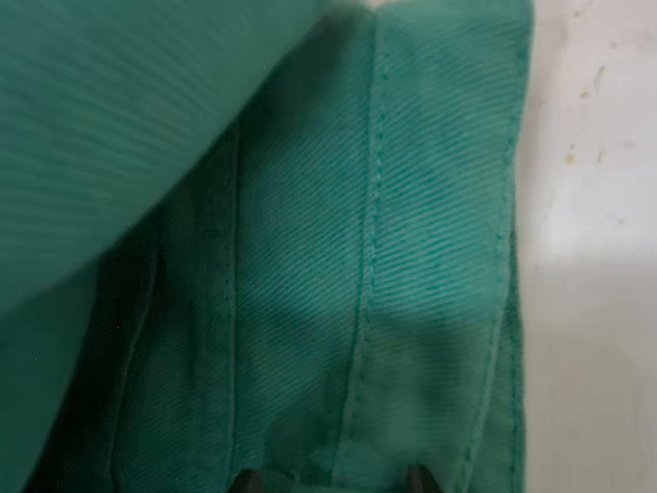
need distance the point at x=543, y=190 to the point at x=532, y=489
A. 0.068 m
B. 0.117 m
A
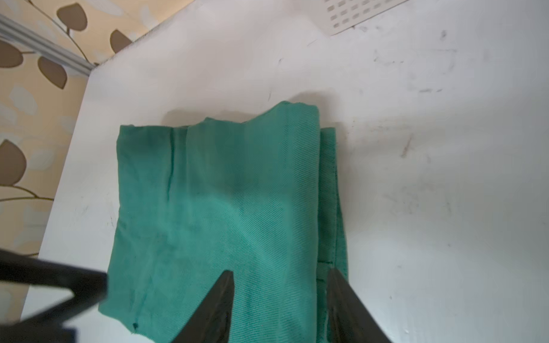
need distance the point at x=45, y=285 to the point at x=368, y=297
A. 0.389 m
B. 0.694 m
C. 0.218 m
C
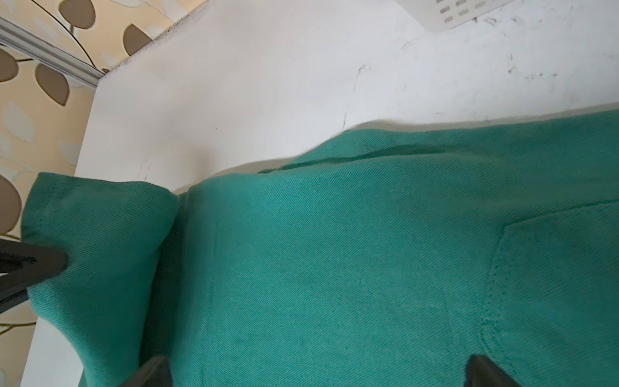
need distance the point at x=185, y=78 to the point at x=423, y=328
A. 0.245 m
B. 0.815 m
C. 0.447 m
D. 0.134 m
C
